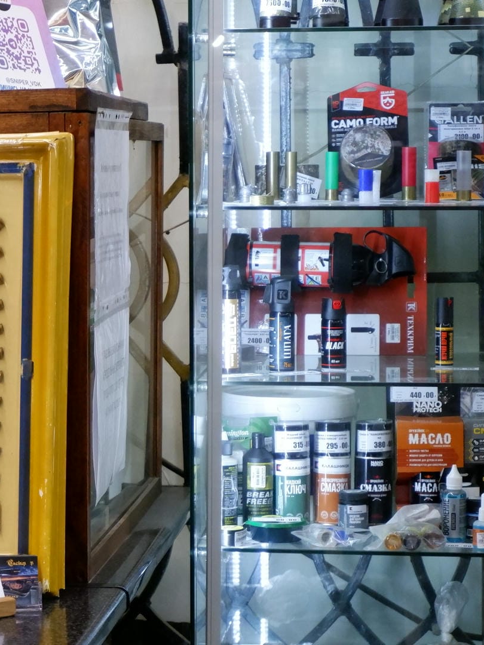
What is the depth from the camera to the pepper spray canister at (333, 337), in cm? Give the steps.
Opposite edges: (333, 298), (333, 369)
Physical span across the line of sight ≈ 9.9 cm
Apparent span = 369 - 298 = 71 px
Focal length ≈ 2060 px
Depth = focal length × physical span / apparent span = 2060 × 9.9 / 71 = 287.2 cm
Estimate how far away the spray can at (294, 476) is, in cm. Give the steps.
Opposite edges: (292, 422), (292, 516)
Physical span across the line of sight ≈ 13.4 cm
Apparent span = 516 - 422 = 94 px
Depth = focal length × physical span / apparent span = 2060 × 13.4 / 94 = 293.7 cm
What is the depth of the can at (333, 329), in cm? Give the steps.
Opposite edges: (333, 298), (333, 369)
Physical span across the line of sight ≈ 9.9 cm
Apparent span = 369 - 298 = 71 px
Depth = focal length × physical span / apparent span = 2060 × 9.9 / 71 = 287.2 cm
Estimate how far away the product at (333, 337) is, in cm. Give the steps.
Opposite edges: (333, 298), (333, 369)
Physical span across the line of sight ≈ 9.9 cm
Apparent span = 369 - 298 = 71 px
Depth = focal length × physical span / apparent span = 2060 × 9.9 / 71 = 287.2 cm
